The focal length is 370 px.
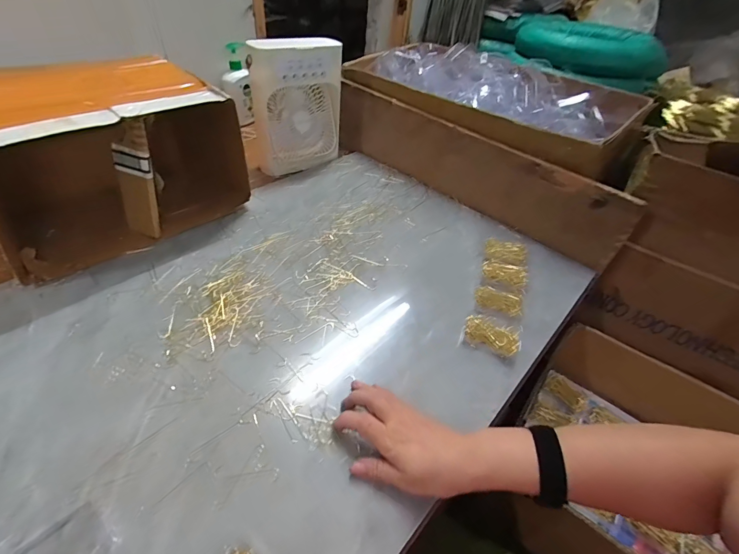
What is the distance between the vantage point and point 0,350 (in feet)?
1.457

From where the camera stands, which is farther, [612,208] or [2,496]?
[612,208]

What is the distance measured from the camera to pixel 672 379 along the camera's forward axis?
2.025ft

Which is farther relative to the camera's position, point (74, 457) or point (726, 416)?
point (726, 416)

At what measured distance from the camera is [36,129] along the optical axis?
1.431 feet

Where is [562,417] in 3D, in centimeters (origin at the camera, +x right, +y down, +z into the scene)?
(34.6, 25.1, 66.4)

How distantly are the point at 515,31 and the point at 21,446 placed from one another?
183.6cm

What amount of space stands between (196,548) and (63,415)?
20.8cm

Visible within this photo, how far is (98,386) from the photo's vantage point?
41.9 centimetres

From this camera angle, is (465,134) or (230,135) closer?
(230,135)

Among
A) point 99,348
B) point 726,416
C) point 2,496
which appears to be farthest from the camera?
point 726,416

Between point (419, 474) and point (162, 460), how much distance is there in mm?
258

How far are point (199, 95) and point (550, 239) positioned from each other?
0.659 m

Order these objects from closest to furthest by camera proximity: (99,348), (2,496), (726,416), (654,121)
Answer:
(2,496)
(99,348)
(726,416)
(654,121)

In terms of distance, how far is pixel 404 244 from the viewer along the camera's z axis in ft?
2.263

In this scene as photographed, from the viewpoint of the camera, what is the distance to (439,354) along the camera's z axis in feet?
1.684

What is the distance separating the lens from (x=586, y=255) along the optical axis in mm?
672

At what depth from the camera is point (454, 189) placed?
845mm

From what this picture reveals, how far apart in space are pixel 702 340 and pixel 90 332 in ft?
3.209

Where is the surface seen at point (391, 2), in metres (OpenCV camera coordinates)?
(0.092, -1.124, 1.517)

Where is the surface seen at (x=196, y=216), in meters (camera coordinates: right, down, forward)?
(-0.311, -0.110, 0.667)

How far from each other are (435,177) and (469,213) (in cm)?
13.4

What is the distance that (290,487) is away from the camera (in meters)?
0.368
